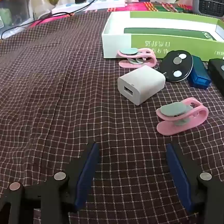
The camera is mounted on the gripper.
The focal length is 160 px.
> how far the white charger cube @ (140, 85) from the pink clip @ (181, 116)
5.0cm.
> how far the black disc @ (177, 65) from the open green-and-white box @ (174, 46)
3.5cm.
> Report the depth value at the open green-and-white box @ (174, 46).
19.8cm.
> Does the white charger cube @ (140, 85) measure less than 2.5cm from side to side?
No.
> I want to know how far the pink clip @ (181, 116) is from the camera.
12.1cm.
